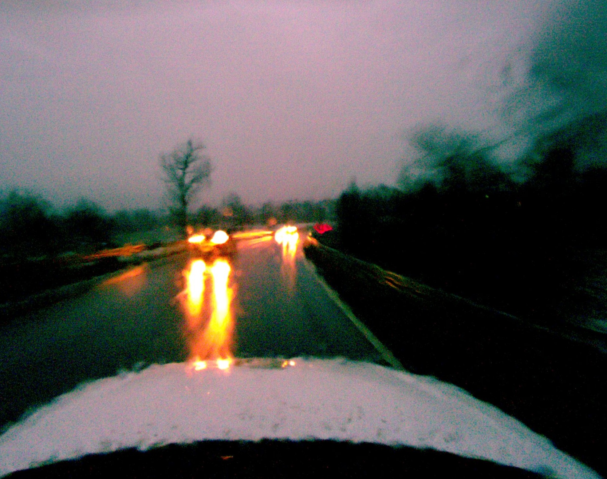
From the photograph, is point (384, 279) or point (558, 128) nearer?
point (384, 279)

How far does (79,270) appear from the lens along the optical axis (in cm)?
1116

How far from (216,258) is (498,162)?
45.6ft

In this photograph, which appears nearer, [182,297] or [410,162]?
[182,297]

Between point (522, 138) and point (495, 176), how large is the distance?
3.14 metres

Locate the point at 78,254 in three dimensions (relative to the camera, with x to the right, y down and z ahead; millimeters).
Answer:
(-6922, 469, 9984)

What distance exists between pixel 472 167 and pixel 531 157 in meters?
3.85

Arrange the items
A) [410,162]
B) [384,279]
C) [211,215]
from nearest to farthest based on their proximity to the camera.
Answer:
[384,279]
[410,162]
[211,215]

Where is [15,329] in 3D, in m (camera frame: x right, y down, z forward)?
(-4.31, 1.33, 4.78)

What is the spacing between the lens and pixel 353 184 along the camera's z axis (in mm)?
38459

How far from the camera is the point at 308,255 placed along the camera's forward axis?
18.3 metres

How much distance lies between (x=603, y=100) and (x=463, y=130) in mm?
7666

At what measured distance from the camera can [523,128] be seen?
793cm

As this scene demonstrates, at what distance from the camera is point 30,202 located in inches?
683

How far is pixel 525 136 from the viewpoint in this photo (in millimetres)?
8222

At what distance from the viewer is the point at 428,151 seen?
12.3 meters

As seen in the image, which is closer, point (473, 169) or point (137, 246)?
point (473, 169)

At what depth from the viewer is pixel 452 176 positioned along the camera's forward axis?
1237 cm

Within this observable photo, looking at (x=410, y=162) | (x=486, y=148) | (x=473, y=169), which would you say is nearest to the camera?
(x=473, y=169)

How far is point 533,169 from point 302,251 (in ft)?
51.6

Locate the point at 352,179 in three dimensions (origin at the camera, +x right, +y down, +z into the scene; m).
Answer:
(4.92, -6.48, 38.95)

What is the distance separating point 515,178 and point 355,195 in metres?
31.6

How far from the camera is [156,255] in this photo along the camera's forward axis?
59.3ft
